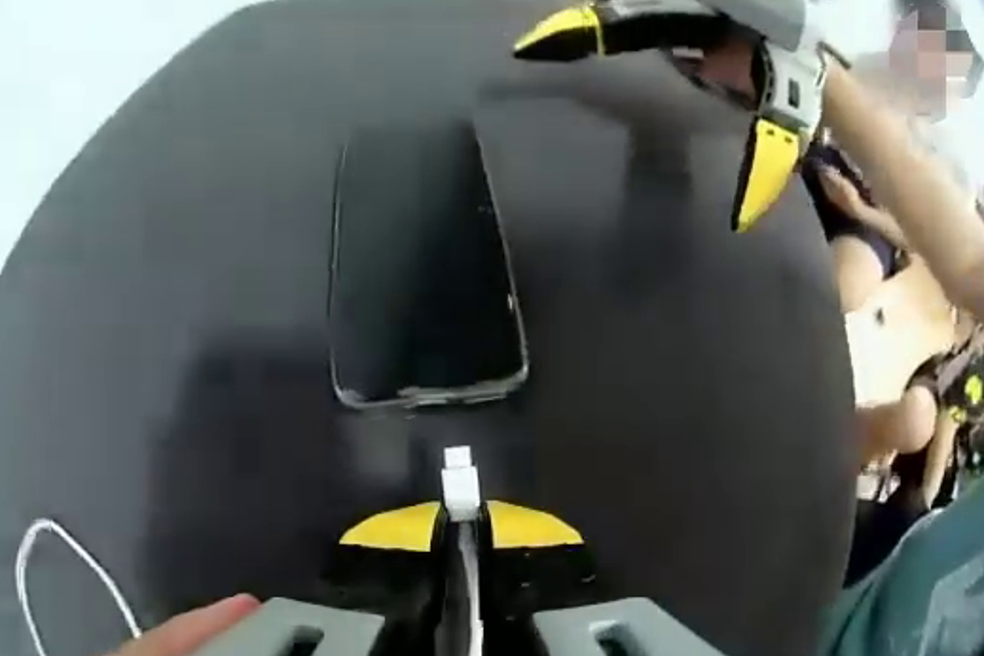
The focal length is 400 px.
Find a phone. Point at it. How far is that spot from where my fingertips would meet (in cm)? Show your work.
Where the fingertips would meet: pixel (447, 481), depth ≈ 12.4 cm
Phone: pixel (419, 264), depth ≈ 17.3 cm
Ahead = object depth - fingertip depth = 17.3 - 12.4 = 4.9 cm
Right of the fingertips ≈ -1.3 cm
Down from the fingertips ≈ -7.8 cm
Distance = sqrt(ahead^2 + right^2 + down^2) = sqrt(4.9^2 + (-1.3)^2 + (-7.8)^2) = 9.3 cm
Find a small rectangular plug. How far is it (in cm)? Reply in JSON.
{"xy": [455, 484], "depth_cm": 11.4}
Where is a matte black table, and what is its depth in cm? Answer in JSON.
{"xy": [124, 308], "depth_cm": 16.7}
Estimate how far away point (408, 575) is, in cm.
7.1
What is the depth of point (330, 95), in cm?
24.2
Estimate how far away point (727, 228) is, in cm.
19.7
